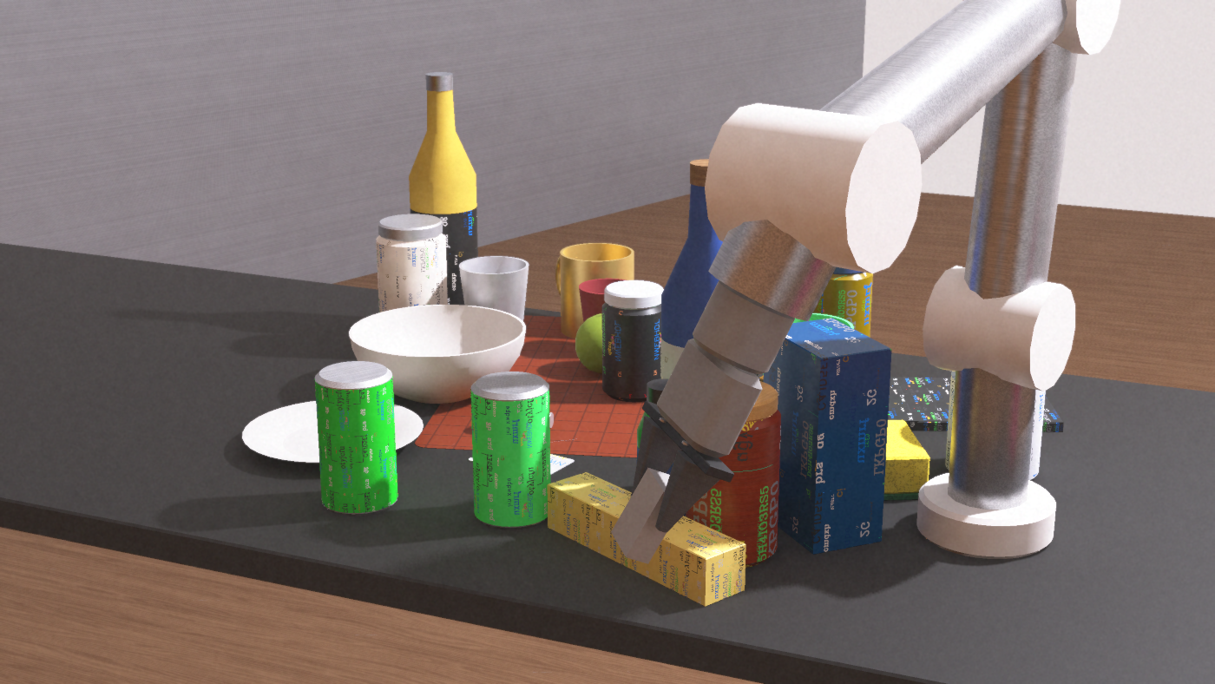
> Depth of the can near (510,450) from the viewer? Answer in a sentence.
The picture puts the can near (510,450) at a depth of 1.37 meters.
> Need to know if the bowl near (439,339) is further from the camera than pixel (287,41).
no
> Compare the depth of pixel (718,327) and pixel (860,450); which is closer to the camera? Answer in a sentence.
Looking at pixel (718,327) and pixel (860,450), what sits nearer the lens is pixel (718,327).
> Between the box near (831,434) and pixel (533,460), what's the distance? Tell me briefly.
Straight-line distance, the box near (831,434) to pixel (533,460): 0.25 meters.
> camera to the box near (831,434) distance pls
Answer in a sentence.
From the viewpoint of this photo, the box near (831,434) is 1.33 meters away.
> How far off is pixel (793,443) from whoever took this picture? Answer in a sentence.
From the lens, pixel (793,443) is about 1.36 meters away.
